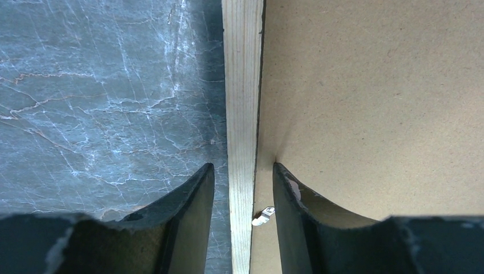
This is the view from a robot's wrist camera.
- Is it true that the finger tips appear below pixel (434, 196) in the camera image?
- No.
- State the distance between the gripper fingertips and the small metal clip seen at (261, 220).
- Around 7.5 centimeters to the small metal clip seen at (261, 220).
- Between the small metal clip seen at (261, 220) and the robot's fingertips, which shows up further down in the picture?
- The small metal clip seen at (261, 220) is further down in the picture.
